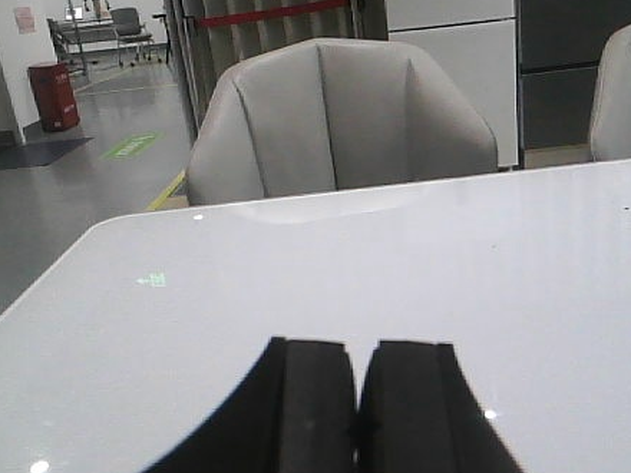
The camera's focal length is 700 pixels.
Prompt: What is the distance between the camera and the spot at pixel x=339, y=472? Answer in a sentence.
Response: The spot at pixel x=339, y=472 is at a depth of 8.4 cm.

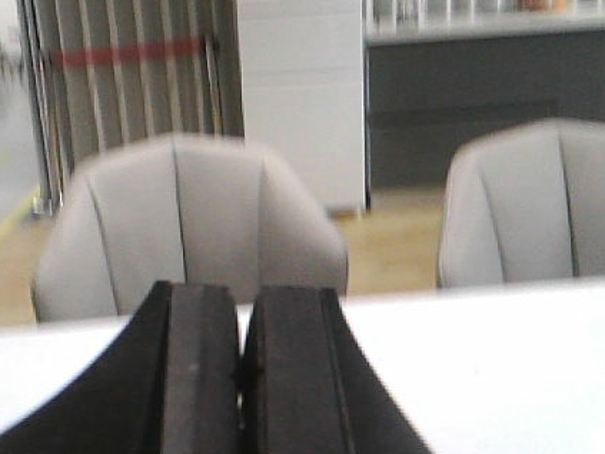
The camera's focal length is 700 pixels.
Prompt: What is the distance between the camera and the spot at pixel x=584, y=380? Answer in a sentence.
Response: The spot at pixel x=584, y=380 is at a depth of 75.5 cm.

